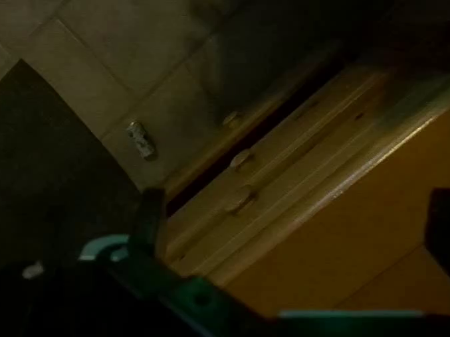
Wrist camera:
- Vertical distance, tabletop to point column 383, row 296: 0 cm
